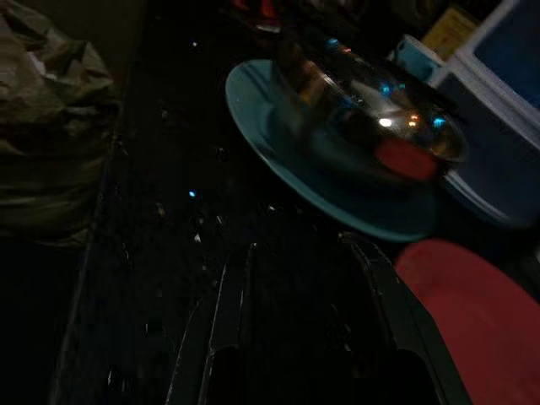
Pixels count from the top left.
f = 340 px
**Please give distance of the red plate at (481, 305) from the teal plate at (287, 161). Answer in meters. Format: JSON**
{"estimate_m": 0.185}

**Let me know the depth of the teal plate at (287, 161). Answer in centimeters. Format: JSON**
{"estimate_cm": 25.7}

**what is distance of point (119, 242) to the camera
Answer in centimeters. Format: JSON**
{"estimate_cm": 17.6}

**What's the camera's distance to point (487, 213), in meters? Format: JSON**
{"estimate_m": 0.425}

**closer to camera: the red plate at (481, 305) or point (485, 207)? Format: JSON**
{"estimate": "red plate at (481, 305)"}

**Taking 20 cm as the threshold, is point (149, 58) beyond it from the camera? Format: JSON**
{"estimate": true}

